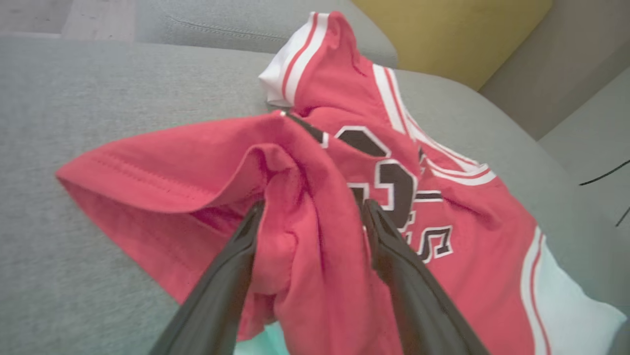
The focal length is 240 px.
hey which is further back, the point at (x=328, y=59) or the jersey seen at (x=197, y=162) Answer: Looks like the point at (x=328, y=59).
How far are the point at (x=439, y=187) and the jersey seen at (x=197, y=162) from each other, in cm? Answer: Roughly 18 centimetres.
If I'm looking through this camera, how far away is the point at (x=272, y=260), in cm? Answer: Estimated at 9 centimetres.
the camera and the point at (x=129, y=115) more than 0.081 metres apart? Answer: Yes
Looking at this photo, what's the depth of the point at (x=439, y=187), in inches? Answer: It's 8 inches away.
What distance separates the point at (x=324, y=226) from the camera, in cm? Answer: Looks like 10 centimetres.
